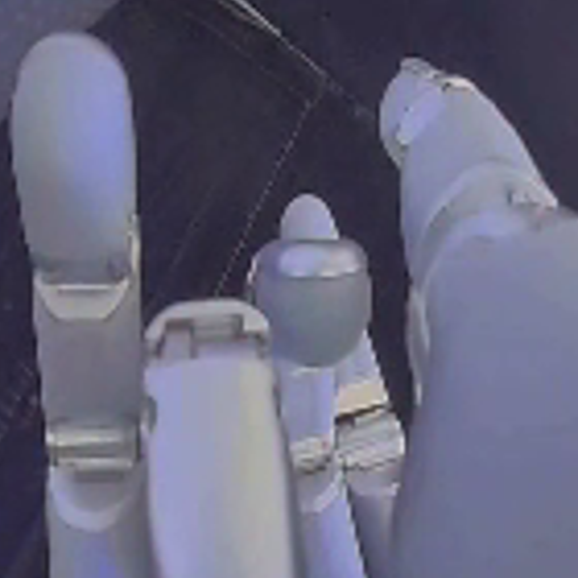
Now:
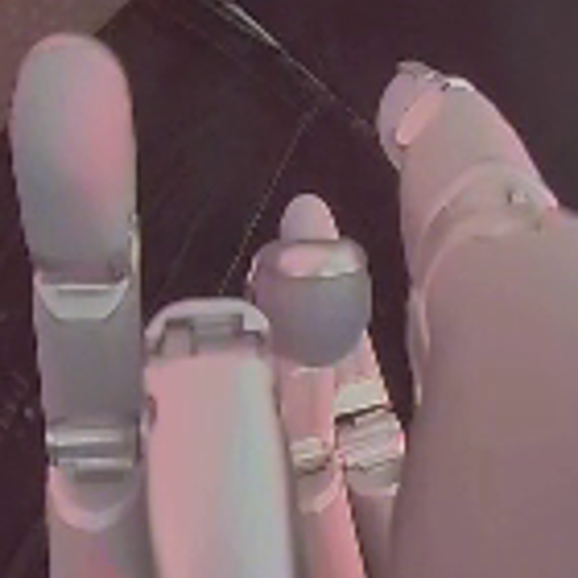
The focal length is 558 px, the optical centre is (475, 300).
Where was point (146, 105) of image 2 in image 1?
[146, 101]
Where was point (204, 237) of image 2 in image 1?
[205, 232]
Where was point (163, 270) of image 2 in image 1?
[164, 266]
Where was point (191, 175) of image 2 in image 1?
[194, 164]
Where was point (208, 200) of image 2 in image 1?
[211, 188]
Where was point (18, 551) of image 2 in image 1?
[24, 538]
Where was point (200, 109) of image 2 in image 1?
[202, 98]
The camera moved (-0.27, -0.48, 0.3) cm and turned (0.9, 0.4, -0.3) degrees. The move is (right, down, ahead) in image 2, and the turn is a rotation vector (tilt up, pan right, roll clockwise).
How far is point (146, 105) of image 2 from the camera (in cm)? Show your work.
In image 1: (146, 101)
Lens distortion: too large to triangulate
Depth ≈ 77.1 cm
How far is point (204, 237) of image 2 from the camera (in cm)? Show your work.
In image 1: (205, 232)
Lens distortion: too large to triangulate
Depth ≈ 78.4 cm
